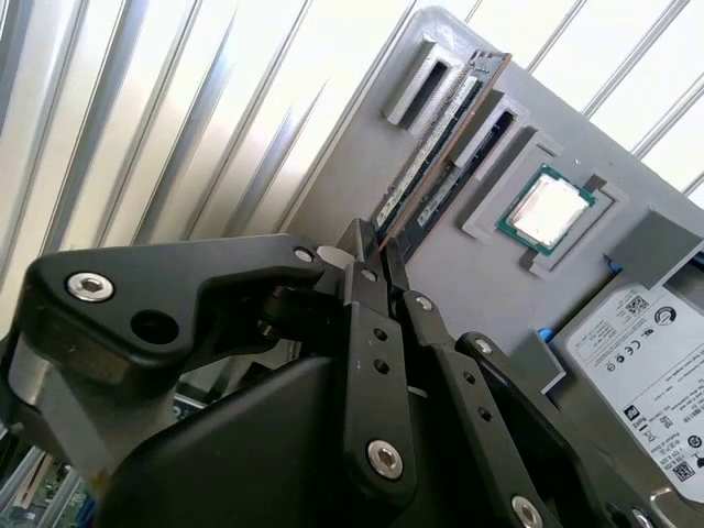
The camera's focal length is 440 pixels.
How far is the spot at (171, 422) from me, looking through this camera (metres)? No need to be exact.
I'd estimate 0.06 metres.

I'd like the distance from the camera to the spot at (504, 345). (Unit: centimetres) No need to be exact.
Somewhere near 27 centimetres.

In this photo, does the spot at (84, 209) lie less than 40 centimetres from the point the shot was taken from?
Yes

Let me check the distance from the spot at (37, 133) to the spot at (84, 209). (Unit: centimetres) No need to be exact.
Roughly 4 centimetres in a straight line.

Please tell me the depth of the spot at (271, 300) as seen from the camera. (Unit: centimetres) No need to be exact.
That's 10 centimetres.

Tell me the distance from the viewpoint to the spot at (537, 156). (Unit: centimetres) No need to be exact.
Depth: 21 centimetres.

